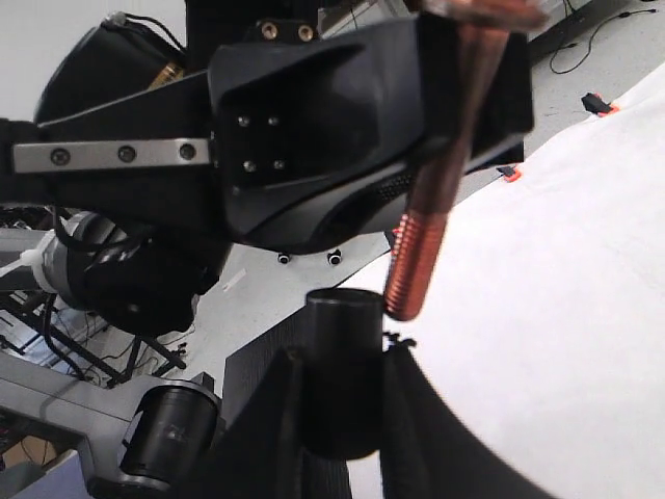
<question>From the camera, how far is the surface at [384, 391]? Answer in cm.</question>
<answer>9.6</answer>
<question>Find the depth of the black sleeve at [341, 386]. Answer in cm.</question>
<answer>10.3</answer>
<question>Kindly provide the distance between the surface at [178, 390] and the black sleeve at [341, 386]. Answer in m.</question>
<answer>0.394</answer>
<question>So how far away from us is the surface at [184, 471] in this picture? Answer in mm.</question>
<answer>413</answer>
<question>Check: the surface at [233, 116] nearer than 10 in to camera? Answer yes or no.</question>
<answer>yes</answer>
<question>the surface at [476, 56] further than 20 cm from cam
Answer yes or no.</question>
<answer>no</answer>
